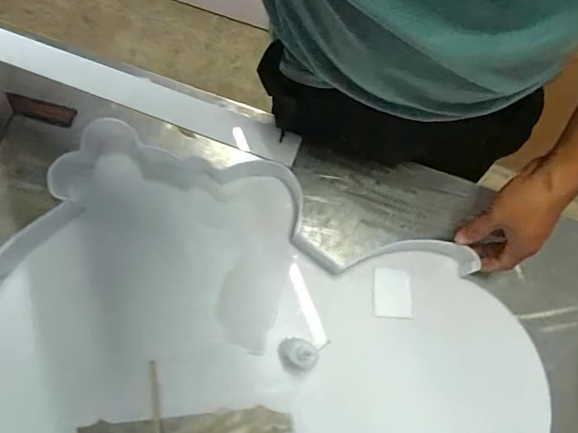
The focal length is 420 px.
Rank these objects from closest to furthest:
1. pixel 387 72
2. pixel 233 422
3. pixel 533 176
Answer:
pixel 387 72, pixel 533 176, pixel 233 422

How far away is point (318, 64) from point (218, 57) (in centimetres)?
128.4

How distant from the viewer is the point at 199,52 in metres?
1.582

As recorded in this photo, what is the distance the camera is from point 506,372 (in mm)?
555

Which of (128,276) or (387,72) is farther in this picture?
(128,276)

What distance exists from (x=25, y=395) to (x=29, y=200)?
46.4 centimetres

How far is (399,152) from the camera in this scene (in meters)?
0.641

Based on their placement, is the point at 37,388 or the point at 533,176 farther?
the point at 37,388

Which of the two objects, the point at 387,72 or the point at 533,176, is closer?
the point at 387,72

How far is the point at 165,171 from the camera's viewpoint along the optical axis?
0.607 m

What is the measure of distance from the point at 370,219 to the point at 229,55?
1.200 meters

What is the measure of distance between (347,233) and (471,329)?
0.199 metres

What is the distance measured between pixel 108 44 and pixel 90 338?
1515 millimetres

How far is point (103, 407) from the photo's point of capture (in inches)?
19.73

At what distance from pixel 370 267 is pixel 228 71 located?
48.27 inches

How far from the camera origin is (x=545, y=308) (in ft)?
1.907

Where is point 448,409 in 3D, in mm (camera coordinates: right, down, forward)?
(194, 235, 543)

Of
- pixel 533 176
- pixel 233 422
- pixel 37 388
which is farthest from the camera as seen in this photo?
pixel 37 388

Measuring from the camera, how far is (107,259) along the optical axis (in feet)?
1.833

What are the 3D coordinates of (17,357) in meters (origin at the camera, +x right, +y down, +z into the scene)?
(-0.530, 0.274, 0.817)

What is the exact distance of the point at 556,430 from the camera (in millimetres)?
540

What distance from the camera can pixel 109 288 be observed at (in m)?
0.552

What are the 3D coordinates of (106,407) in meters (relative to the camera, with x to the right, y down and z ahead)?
(-0.215, 0.224, 0.502)
